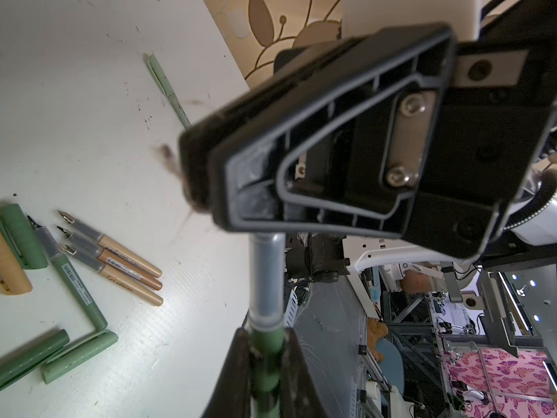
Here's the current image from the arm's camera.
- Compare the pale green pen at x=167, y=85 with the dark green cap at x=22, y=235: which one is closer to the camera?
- The dark green cap.
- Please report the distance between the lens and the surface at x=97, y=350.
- Approximately 0.216 m.
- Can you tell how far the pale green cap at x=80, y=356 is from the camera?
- Approximately 0.205 m.
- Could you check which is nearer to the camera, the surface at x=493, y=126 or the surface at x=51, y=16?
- The surface at x=493, y=126.
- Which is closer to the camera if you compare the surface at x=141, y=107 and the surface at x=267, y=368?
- The surface at x=267, y=368.
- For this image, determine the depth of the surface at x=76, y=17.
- Approximately 0.279 m.
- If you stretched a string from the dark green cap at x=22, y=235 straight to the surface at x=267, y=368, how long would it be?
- Approximately 0.248 m.
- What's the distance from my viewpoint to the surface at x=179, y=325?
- Approximately 0.301 m.
